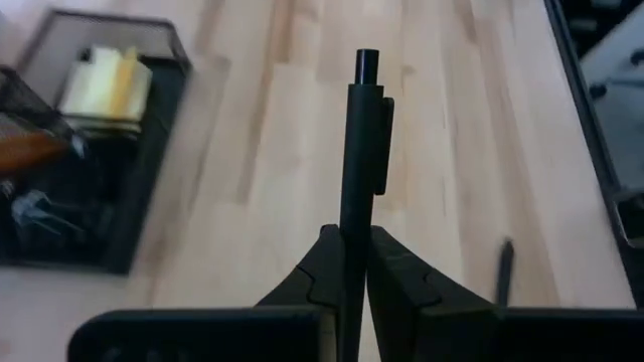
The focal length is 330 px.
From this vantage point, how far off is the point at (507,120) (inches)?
13.0 inches
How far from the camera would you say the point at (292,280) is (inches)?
2.7 inches
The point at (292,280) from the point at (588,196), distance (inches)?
13.6 inches
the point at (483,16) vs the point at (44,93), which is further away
The point at (483,16)
